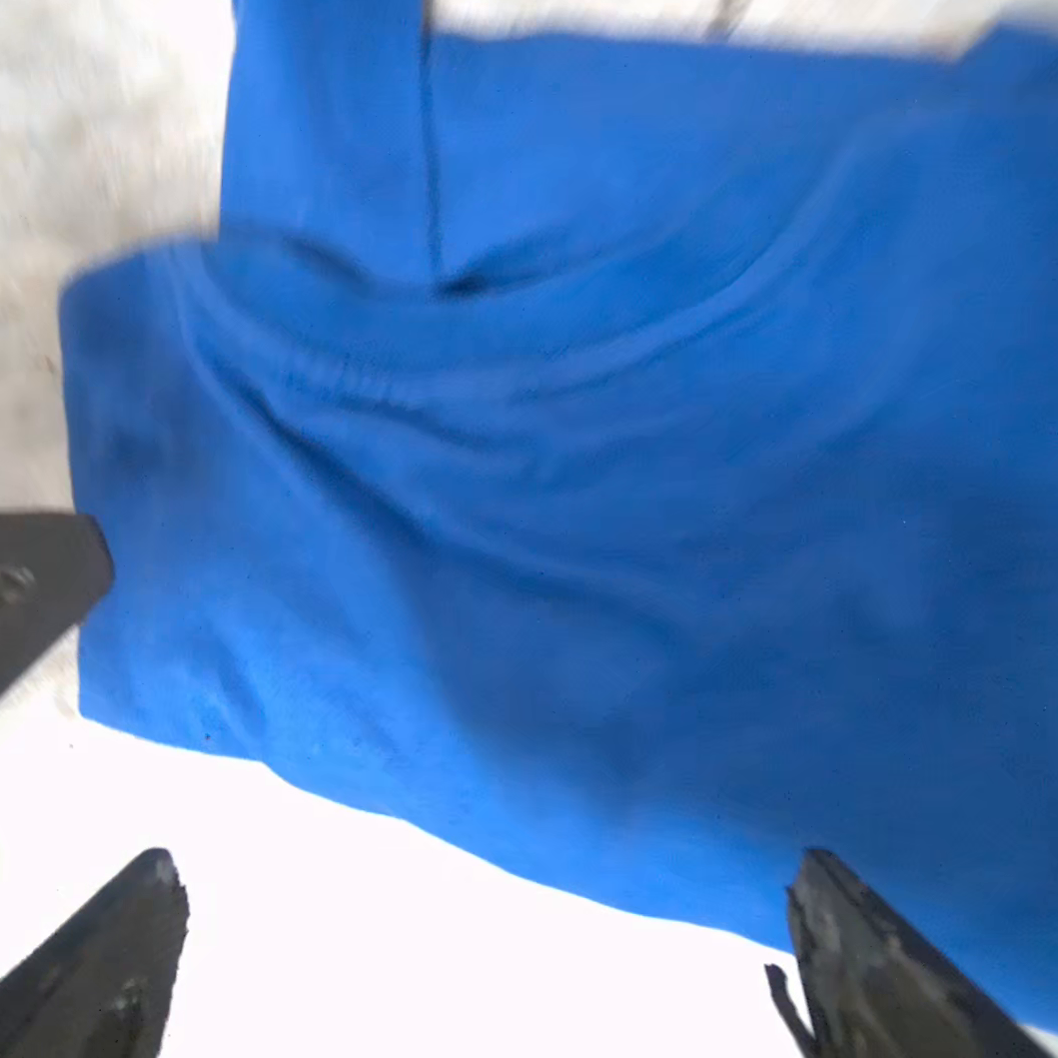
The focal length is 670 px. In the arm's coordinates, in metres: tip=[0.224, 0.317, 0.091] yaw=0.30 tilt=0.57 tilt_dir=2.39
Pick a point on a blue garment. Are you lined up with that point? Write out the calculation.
Blue garment: at (727, 456)
Where the gripper would land: (549, 732)
Gap right in the image: about 0.041 m
Gap up in the image: about 0.061 m
Image right, in the arm's axes = (cos(yaw), sin(yaw)) = (cos(0.30), sin(0.30)) = (0.955, 0.296)
Image up, in the arm's axes = (-sin(yaw), cos(yaw)) = (-0.296, 0.955)
Move = gap right * image right + gap up * image up = 0.041 * (0.955, 0.296) + 0.061 * (-0.296, 0.955) = (0.021, 0.070) m
Target = tip + move = (0.224, 0.317) + (0.021, 0.070) = (0.245, 0.387) m
Distance to move = sqrt(0.021^2 + 0.070^2) = 0.073 m
Lined up (within 0.02 m)? 0.073 >= 0.02, so no
